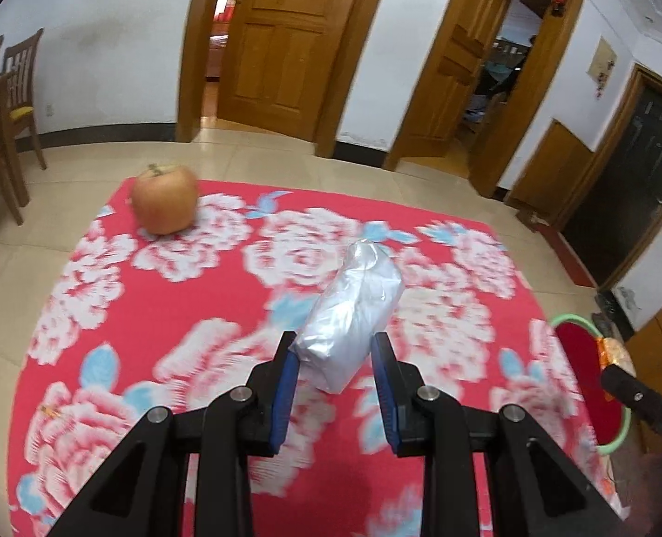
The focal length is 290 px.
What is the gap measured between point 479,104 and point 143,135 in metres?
3.768

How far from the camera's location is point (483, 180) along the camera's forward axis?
198.6 centimetres

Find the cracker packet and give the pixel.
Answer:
(615,352)

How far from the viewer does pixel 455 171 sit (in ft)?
7.205

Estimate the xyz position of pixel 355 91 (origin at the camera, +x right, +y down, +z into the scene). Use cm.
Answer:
(13.0, -99.3, 138.1)

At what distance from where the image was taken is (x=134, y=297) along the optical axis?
0.190 m

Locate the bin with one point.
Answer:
(580,345)

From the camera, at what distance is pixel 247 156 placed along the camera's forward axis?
147.8 centimetres

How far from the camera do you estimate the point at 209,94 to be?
6.589ft

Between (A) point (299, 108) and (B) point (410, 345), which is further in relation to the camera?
(A) point (299, 108)

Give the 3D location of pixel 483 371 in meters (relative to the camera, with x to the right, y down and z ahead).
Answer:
(0.138, 0.094, 0.221)

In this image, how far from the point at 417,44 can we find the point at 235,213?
5.153 feet

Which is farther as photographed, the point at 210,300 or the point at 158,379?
the point at 210,300

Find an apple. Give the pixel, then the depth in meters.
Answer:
[165,199], 0.209 meters

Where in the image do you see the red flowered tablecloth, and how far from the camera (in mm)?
(212, 294), 213 mm

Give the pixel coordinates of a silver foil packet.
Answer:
(354, 317)

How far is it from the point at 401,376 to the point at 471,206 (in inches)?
78.92

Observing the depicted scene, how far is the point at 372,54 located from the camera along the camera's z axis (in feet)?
3.974

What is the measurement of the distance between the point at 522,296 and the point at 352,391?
275mm

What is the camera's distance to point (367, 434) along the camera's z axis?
0.544ft

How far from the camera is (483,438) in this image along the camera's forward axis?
5.9cm
